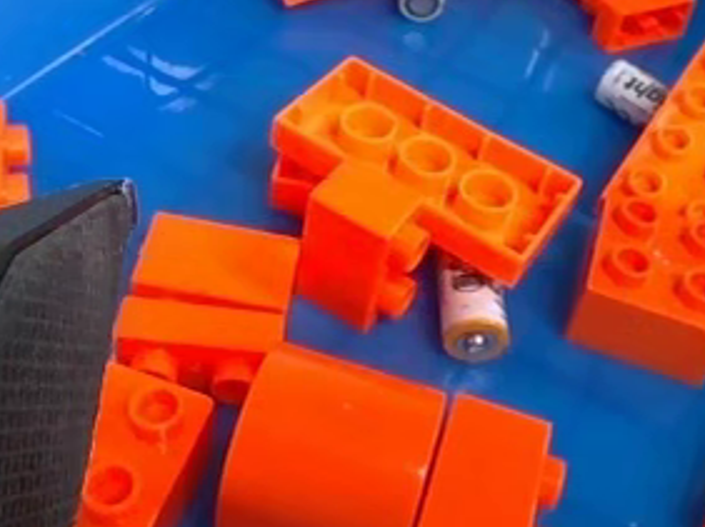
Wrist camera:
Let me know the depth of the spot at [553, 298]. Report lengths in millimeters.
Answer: 223 mm
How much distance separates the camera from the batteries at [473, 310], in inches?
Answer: 7.9 in
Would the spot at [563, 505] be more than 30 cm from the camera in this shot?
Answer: Nope
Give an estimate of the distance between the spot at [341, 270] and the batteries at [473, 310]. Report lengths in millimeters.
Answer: 28 mm
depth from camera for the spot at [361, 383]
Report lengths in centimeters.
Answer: 16.7 cm
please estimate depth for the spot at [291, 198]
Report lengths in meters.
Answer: 0.223 m
